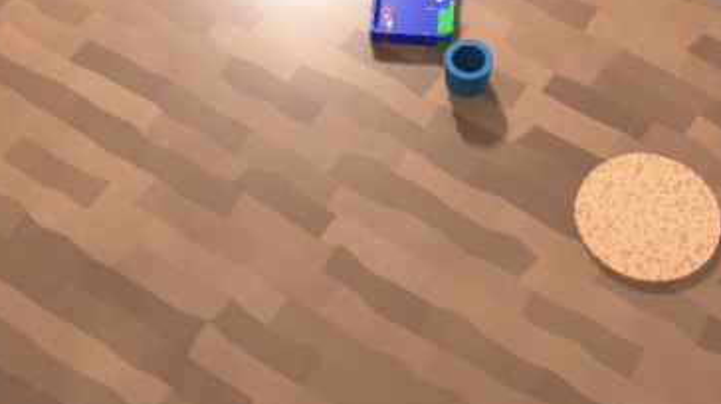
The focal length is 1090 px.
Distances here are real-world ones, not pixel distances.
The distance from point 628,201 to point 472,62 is 14.5 cm.
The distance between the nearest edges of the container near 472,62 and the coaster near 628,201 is 9.4 cm.
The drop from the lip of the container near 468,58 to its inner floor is 2.1 cm.
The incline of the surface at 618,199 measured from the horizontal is 0 degrees.
